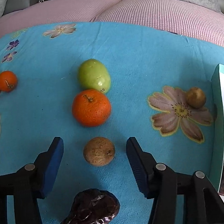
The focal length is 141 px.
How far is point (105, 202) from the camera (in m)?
0.08
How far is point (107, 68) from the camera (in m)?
0.20
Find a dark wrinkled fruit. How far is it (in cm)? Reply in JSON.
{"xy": [88, 213], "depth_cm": 6.9}
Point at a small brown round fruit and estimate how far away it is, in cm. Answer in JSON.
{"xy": [99, 151], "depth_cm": 10.8}
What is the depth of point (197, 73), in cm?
16.7
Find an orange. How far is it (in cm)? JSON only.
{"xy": [91, 107], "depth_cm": 13.0}
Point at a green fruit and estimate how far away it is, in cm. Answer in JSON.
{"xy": [93, 76], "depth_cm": 15.3}
